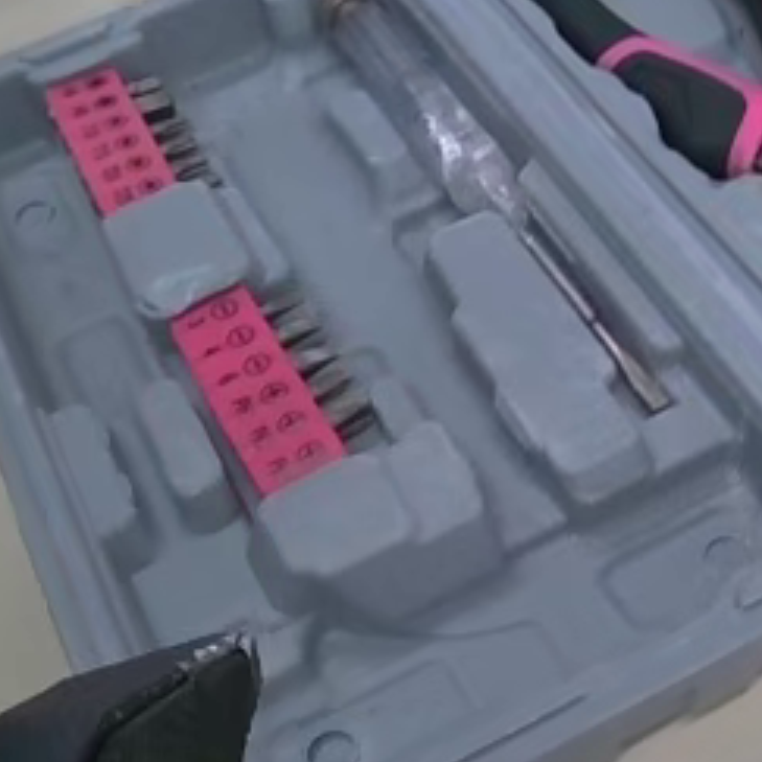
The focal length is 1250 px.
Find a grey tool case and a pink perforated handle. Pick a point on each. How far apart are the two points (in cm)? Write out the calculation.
Grey tool case: at (537, 572), depth ≈ 19.9 cm
Pink perforated handle: at (280, 437), depth ≈ 20.9 cm
Difference across the image ≈ 4.9 cm
Depth difference = 20.9 - 19.9 = 1.0 cm
Total distance = √(difference across the image² + depth difference²) = √(4.9² + 1.0²) = 5.0 cm
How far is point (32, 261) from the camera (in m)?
0.247
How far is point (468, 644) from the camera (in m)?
0.194
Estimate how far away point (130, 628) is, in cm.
19.6
